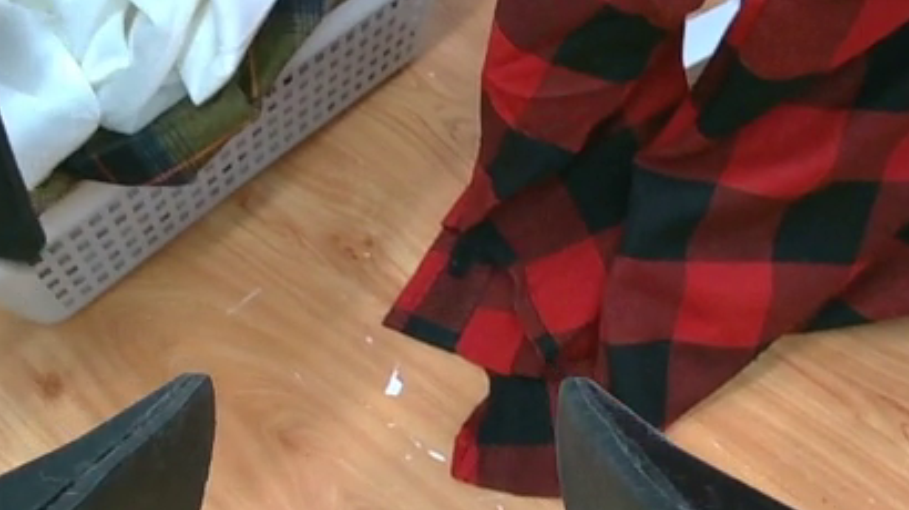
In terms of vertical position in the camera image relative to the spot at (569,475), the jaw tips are further up.
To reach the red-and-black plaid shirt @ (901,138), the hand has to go right.
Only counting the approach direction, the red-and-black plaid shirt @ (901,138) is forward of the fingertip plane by 7 in.
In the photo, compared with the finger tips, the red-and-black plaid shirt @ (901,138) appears higher.
